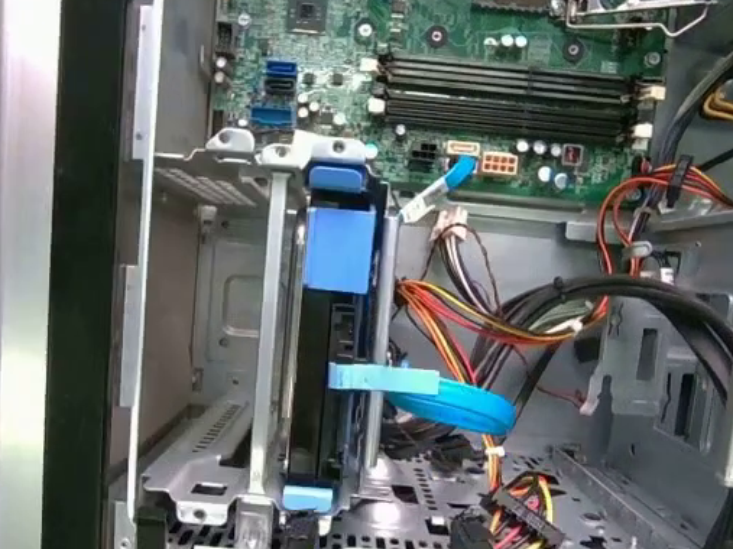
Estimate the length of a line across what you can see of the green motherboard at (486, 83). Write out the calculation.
True size ≈ 22.6 cm
Endpoints: (216, 63), (637, 95)
Size in the image = sqrt((637 - 216)^2 + (95 - 63)^2) = 422 px
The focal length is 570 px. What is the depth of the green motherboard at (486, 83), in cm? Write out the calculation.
Depth = focal length * true size / size in the image = 570 * 22.6 / 422 = 30.5 cm
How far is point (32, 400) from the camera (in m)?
0.35
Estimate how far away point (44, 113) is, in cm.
33.6
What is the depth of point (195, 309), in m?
0.34
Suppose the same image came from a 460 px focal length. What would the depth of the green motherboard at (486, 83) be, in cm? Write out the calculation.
Depth = focal length * true size / size in the image = 460 * 22.6 / 422 = 24.6 cm
